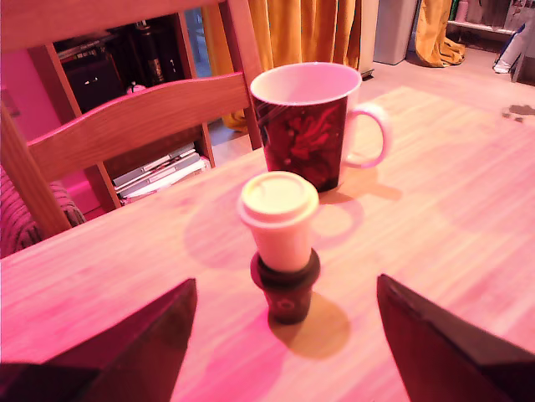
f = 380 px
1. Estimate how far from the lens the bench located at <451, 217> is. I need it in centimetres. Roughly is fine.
Around 27 cm.
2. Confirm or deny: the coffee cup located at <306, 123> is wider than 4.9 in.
No.
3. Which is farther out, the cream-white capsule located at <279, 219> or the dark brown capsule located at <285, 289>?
The dark brown capsule.
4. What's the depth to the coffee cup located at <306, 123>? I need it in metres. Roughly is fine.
Around 0.26 m.
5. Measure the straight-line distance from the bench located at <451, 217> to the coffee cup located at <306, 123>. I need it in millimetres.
Around 122 mm.
